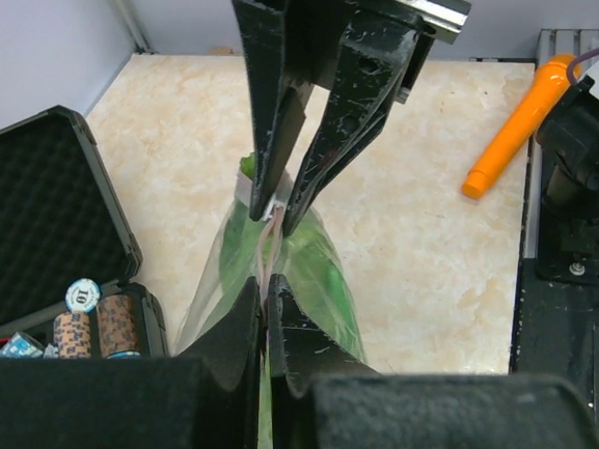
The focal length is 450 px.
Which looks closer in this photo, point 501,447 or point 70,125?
point 501,447

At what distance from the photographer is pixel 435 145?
1.962 ft

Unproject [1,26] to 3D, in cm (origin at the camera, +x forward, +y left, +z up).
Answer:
(63.9, 44.8, 29.8)

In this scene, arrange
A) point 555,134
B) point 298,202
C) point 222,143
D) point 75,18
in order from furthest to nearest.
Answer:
point 75,18 → point 222,143 → point 555,134 → point 298,202

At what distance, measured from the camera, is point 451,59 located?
2.469 feet

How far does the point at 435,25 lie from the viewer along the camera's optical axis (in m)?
0.148

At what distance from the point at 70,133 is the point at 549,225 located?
539 mm

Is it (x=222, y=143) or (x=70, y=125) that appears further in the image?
(x=222, y=143)

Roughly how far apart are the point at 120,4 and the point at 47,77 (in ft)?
0.727

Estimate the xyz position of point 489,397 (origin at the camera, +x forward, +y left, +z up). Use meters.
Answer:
(0.034, -0.014, -0.013)

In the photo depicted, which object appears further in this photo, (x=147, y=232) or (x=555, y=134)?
(x=147, y=232)

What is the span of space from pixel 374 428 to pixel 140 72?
91.0cm

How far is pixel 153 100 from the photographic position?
0.774 metres

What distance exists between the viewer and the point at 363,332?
473mm

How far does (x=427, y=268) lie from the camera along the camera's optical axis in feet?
1.650

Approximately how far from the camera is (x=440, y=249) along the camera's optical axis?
0.513m

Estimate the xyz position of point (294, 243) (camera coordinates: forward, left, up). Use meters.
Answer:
(0.241, 0.003, -0.010)

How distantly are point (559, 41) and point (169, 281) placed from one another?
0.636m

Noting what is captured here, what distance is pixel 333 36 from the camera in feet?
0.565

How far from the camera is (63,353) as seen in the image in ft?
1.436

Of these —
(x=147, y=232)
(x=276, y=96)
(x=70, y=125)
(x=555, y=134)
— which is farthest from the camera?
(x=147, y=232)

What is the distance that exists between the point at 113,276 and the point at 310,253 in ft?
1.115

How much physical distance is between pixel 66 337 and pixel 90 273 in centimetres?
8.4
